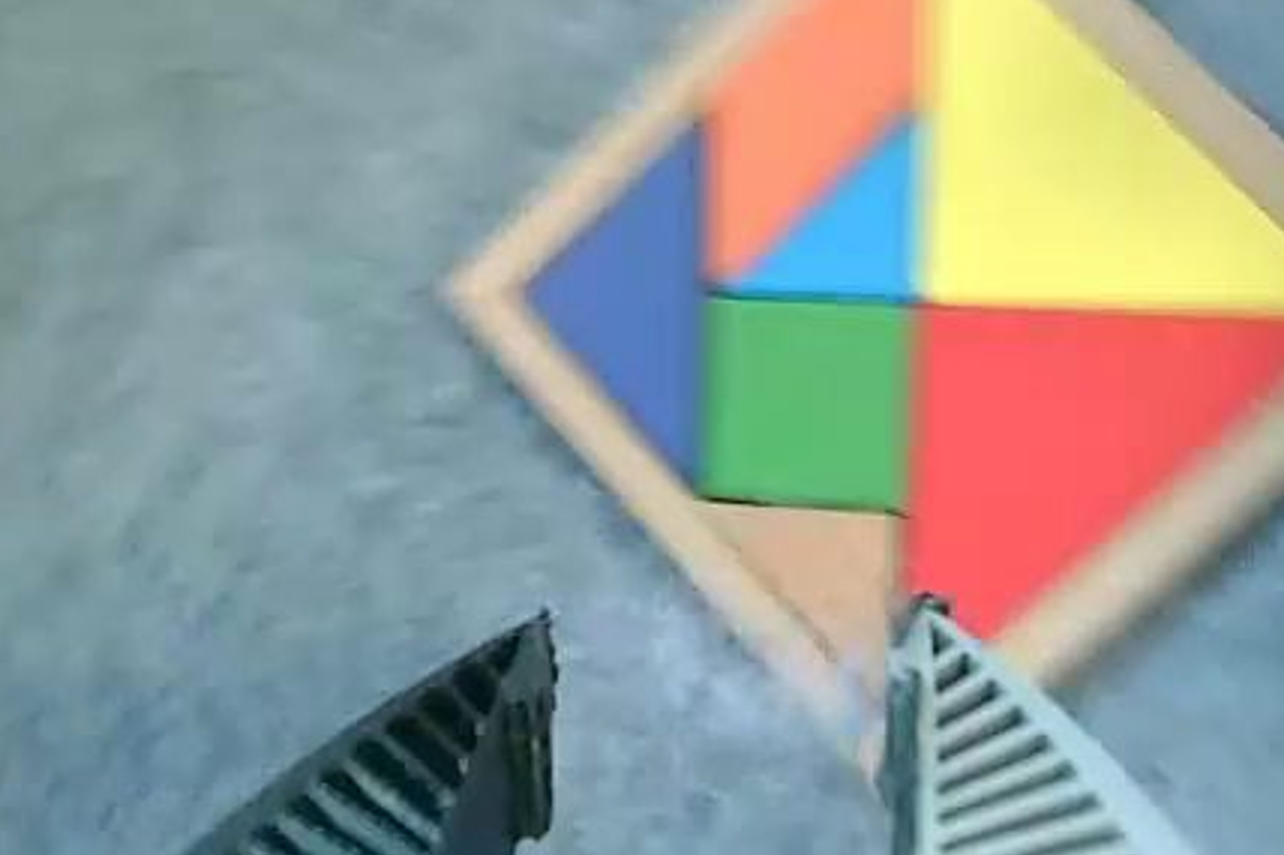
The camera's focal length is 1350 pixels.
Picture a shutter sliding up over the image from the bottom. Which gets covered first: the red triangle at (1054, 424) or the yellow triangle at (1066, 199)? Return JSON. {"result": "the red triangle"}
Sliding a ruler held flat across the picture from its bottom edge upward, which of the green square at (808, 379) or the small blue triangle at (853, 244) does the ruler reach first? Return JSON. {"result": "the green square"}
If a box is put right beside the green square at (808, 379) on its left-hand side in the picture, is it horizontally closer to the red triangle at (1054, 424) than the green square at (808, 379) is? Return JSON. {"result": "no"}
If the wrist camera rolled 180 degrees about its lens axis, on which side of the yellow triangle at (1066, 199) would the green square at (808, 379) appear, left or right? Return JSON. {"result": "right"}
For someone standing behind the camera and facing the same way, is the yellow triangle at (1066, 199) to their left or right of the small blue triangle at (853, 244)? Return JSON. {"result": "right"}
Which side of the photo, bottom or top, should a crop start from so that the small blue triangle at (853, 244) disappears before the green square at (808, 379)? Return JSON. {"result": "top"}
